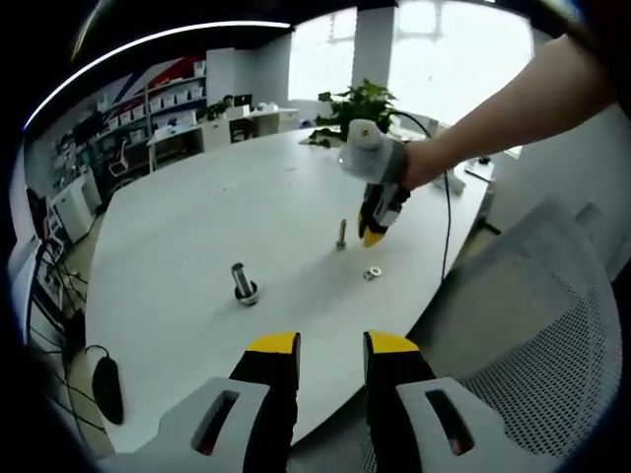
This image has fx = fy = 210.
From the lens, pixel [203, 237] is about 38.5 centimetres away.
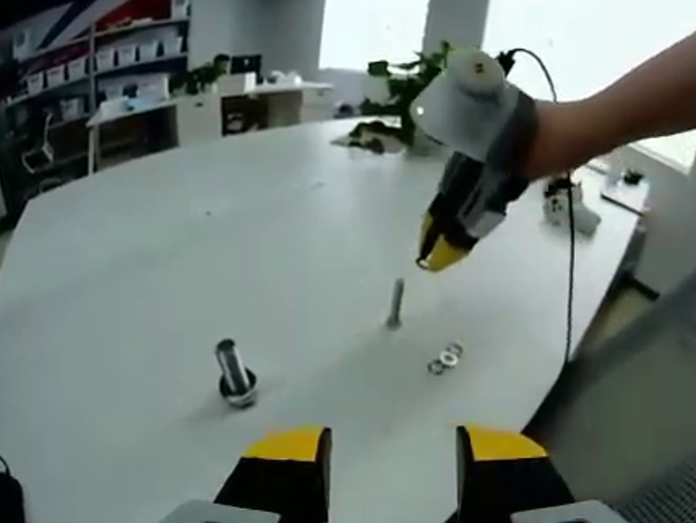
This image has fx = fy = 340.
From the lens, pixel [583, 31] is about 150.9 centimetres away.
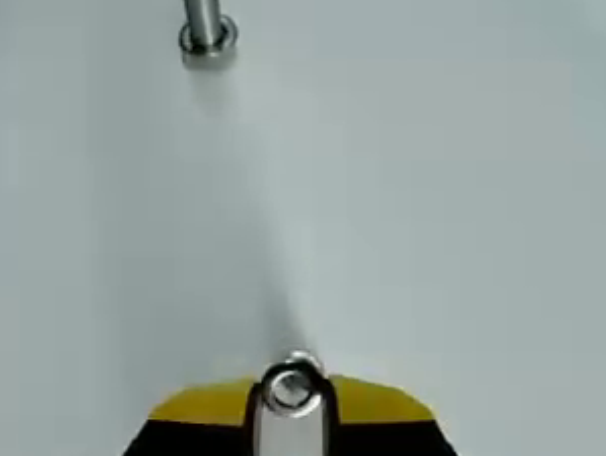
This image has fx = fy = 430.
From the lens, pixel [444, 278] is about 21.6 centimetres away.
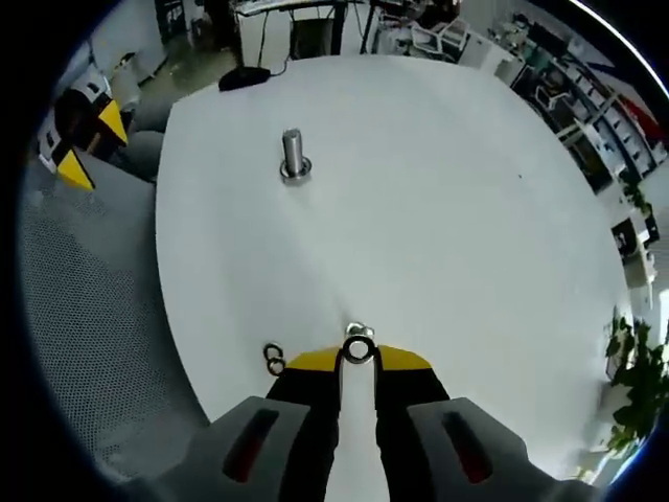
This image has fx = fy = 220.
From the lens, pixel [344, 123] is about 28.9 centimetres away.
